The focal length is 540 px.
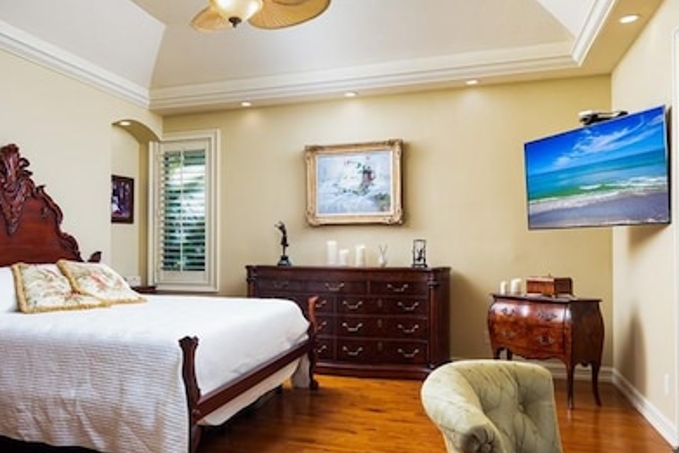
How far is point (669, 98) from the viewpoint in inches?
135

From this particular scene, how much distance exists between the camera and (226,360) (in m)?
2.92

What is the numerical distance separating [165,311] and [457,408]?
2.76 m

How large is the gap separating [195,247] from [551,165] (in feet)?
12.3

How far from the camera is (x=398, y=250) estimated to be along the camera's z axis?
5.48 meters

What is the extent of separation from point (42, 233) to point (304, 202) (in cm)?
257

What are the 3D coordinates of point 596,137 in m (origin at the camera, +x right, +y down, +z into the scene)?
(1.81, -0.63, 4.02)

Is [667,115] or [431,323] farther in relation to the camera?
[431,323]

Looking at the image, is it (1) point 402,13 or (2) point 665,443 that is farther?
(1) point 402,13

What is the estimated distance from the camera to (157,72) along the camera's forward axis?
5.51 meters

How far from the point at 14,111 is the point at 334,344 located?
343 cm

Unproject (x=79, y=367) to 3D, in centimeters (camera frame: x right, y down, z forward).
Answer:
(-134, 72, 262)

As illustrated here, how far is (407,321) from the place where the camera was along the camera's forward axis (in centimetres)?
496

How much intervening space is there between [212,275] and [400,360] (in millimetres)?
2319

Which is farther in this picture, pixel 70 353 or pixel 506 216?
pixel 506 216

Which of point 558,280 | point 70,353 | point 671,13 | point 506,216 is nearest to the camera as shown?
point 70,353

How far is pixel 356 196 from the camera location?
218 inches

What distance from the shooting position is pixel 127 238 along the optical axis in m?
6.00

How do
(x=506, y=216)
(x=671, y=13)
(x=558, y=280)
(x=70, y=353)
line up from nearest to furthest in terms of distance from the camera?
1. (x=70, y=353)
2. (x=671, y=13)
3. (x=558, y=280)
4. (x=506, y=216)

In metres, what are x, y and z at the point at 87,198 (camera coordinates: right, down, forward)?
(-2.43, -0.27, 4.94)

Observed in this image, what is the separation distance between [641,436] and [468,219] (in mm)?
2351

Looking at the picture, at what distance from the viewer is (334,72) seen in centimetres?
528

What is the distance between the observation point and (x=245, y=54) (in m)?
5.20
